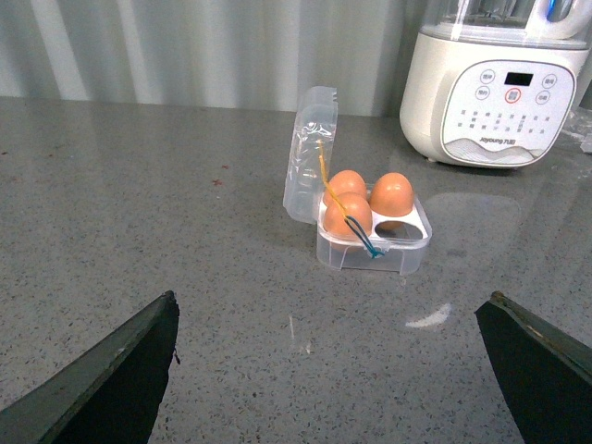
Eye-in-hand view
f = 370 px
* **pixel 178,38 depth estimate:** 68.5 centimetres.
* **d(pixel 503,155, pixel 469,259):** 22.4 centimetres.
* **point-to-point distance pixel 291,358–pixel 178,38:** 65.8 centimetres.
